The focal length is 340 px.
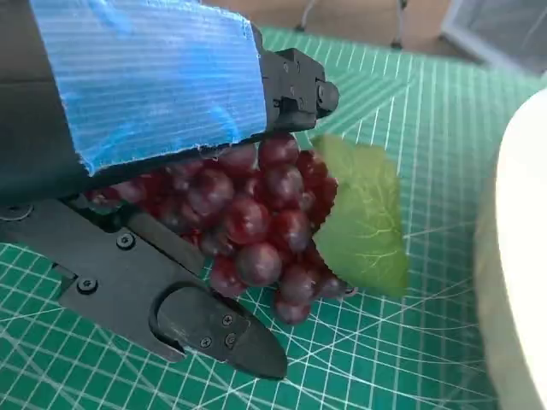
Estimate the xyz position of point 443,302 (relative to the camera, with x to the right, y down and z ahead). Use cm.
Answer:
(8.3, 4.7, 16.2)

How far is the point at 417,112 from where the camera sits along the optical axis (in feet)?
0.825

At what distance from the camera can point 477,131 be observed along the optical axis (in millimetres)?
241

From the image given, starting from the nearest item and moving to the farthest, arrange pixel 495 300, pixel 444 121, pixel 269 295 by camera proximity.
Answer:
1. pixel 495 300
2. pixel 269 295
3. pixel 444 121

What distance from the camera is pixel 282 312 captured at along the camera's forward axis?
141mm

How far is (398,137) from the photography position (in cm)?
23.4

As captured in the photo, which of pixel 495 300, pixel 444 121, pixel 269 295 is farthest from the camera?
pixel 444 121

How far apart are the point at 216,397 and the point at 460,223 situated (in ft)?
0.517

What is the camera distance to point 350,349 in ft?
0.484

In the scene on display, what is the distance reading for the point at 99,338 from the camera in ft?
0.481

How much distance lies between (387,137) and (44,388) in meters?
0.234

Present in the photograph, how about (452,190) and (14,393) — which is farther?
(452,190)

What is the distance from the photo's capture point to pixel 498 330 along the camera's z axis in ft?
0.352

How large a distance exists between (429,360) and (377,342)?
2.3cm

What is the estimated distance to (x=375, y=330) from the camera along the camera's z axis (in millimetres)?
153

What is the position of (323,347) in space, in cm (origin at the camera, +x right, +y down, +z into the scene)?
(2.3, 6.2, 14.8)

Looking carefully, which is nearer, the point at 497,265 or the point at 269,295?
the point at 497,265

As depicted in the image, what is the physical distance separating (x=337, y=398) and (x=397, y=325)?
43mm

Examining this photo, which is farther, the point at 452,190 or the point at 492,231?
the point at 452,190

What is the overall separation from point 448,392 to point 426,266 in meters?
0.059

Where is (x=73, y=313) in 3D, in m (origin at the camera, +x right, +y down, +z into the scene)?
(-0.091, 0.049, 0.152)

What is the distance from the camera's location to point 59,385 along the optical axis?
13.6 cm
